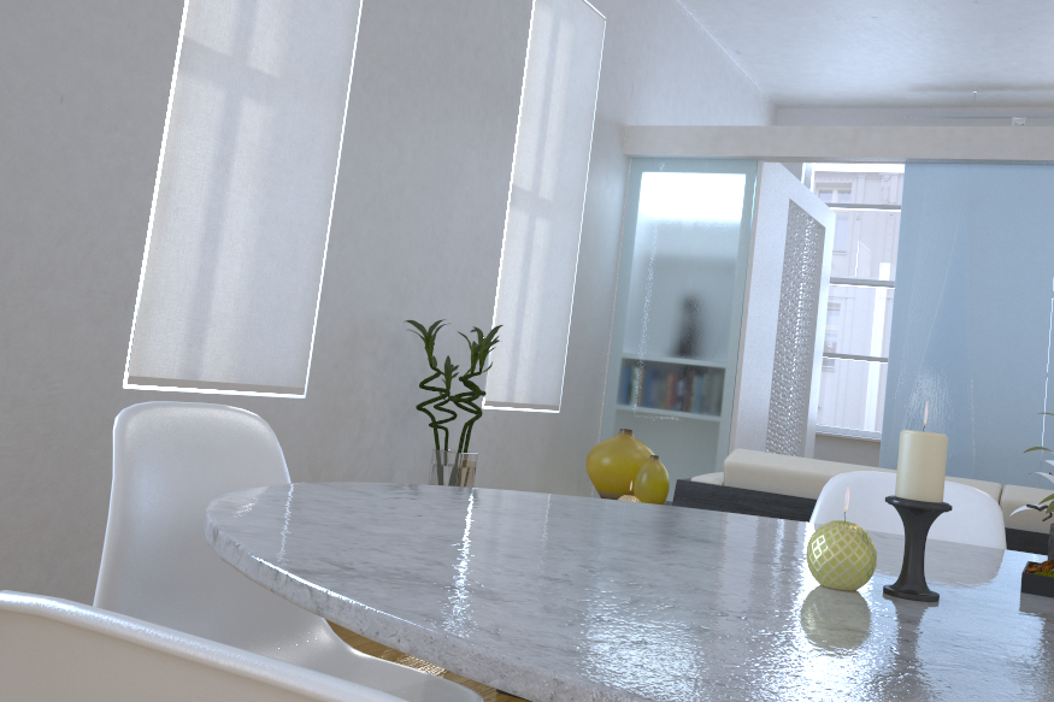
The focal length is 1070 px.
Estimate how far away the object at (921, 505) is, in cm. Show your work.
Edge pixels: (928, 433), (904, 599)
Actual size ≈ 15.2 cm
Size in pixels = sqrt((928 - 904)^2 + (599 - 433)^2) = 168 px
Depth = focal length * actual size / size in pixels = 1070 * 15.2 / 168 = 96.8 cm
